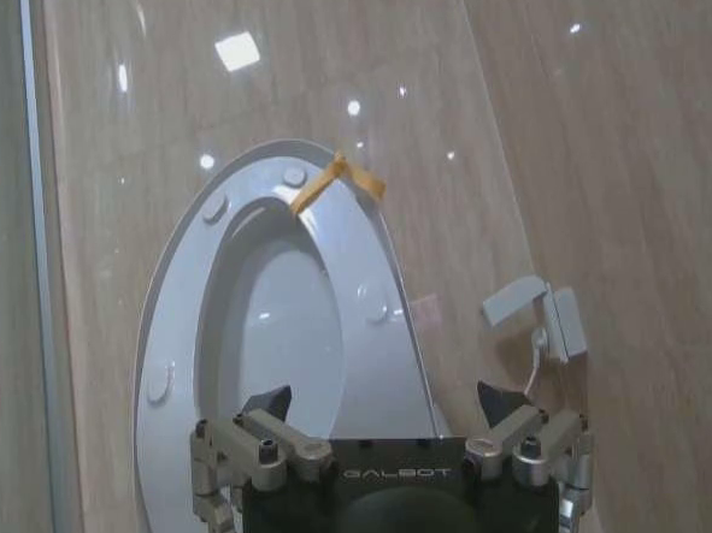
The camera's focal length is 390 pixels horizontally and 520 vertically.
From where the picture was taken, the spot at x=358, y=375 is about forty-six centimetres away.
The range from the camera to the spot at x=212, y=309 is fifty-seven centimetres.
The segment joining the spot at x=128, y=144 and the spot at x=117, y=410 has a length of forty-seven centimetres.
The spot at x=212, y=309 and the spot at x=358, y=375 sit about twenty-four centimetres from each other.
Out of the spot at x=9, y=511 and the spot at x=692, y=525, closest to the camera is the spot at x=692, y=525.
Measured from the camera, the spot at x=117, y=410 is eighty-five centimetres away.
